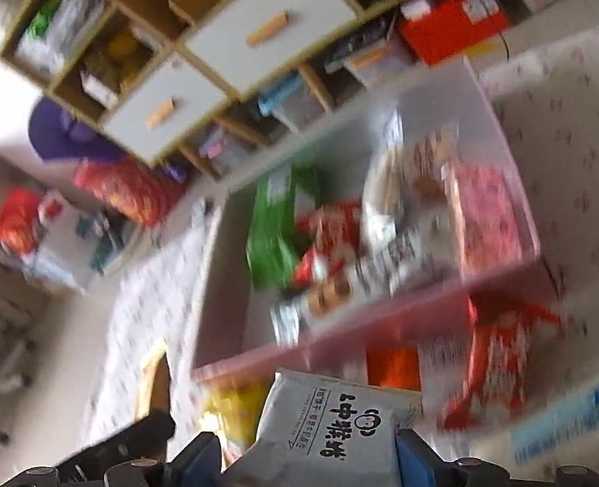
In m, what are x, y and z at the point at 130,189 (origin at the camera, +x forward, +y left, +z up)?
(1.559, 0.569, 0.196)

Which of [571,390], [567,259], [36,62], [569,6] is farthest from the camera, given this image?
[36,62]

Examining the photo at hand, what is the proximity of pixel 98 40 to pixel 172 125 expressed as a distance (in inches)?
14.66

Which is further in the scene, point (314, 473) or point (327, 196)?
point (327, 196)

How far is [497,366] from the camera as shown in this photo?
0.203 m

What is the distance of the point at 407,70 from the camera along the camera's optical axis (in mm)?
1098

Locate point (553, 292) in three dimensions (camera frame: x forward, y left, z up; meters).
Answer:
(0.227, -0.134, -0.022)

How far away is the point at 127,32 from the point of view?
1218 millimetres

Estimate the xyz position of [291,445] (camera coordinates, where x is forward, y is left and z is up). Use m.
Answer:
(0.125, 0.002, -0.056)

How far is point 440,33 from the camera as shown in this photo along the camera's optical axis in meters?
0.971

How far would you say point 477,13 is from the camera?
0.916 metres

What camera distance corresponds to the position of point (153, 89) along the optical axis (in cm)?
118.4

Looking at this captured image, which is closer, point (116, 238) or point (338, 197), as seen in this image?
point (338, 197)

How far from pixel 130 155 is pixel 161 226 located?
10.68 inches

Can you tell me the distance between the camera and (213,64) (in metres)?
1.116

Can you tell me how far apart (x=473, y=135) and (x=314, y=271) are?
0.160 m

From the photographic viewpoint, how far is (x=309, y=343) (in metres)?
0.280

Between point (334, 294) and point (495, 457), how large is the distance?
0.149 m

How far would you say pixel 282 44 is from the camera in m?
1.062

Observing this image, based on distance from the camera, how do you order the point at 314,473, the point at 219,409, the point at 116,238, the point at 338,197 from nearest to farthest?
the point at 314,473, the point at 219,409, the point at 338,197, the point at 116,238

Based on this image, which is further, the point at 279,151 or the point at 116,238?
the point at 116,238

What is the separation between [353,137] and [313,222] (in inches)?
3.79

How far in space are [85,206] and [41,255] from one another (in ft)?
0.883
